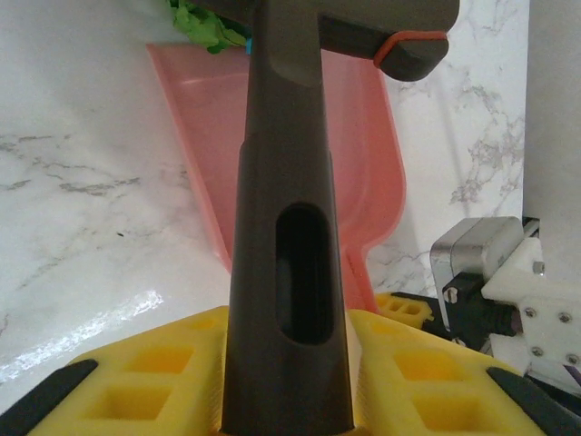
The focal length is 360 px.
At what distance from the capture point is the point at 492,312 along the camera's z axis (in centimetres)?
12.0

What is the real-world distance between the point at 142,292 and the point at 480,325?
0.14 m

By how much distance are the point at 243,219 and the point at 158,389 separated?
0.117 ft

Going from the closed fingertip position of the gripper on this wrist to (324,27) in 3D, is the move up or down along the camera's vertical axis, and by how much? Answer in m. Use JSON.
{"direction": "up", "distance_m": 0.088}

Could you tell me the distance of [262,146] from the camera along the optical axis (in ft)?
0.27

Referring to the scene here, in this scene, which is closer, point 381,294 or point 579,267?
point 381,294

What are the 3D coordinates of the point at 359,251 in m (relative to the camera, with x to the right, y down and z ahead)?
(0.042, 0.021, 0.213)

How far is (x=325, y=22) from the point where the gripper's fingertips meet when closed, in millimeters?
90

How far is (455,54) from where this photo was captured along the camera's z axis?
0.992 feet

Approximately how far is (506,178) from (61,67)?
0.44 metres

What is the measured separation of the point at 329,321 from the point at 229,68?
0.14 meters

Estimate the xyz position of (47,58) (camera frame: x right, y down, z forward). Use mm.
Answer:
(-88, -57, 128)

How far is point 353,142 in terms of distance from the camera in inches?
9.39

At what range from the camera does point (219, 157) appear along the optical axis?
0.583 ft

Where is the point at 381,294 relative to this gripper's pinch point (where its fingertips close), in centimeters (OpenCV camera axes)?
(5.9, 2.1, 13.7)

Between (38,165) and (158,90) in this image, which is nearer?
(38,165)

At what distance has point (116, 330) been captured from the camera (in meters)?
0.16

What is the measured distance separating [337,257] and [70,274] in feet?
0.39

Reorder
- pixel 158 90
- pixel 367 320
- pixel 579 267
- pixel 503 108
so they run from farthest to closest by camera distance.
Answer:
pixel 579 267 → pixel 503 108 → pixel 158 90 → pixel 367 320

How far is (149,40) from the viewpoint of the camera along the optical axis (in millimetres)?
149

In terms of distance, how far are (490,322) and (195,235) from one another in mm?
131

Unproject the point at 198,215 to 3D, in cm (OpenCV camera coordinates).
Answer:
(-4.5, 0.0, 17.5)

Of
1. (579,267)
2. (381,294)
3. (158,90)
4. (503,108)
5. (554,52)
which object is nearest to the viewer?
(158,90)

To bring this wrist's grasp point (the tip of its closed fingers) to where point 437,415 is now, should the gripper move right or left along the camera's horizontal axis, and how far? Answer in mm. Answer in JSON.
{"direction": "right", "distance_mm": 24}

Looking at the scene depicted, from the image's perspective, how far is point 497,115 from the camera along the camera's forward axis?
14.69 inches

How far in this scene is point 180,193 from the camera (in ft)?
0.55
